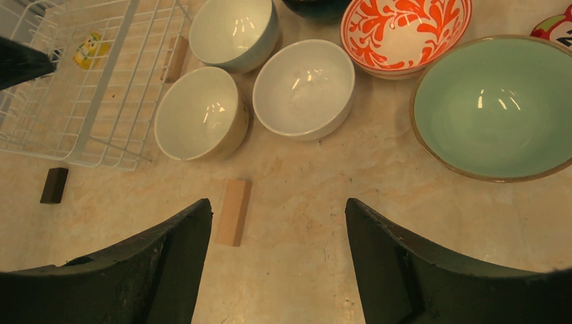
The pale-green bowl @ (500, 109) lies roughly 225 mm from the fingertips.
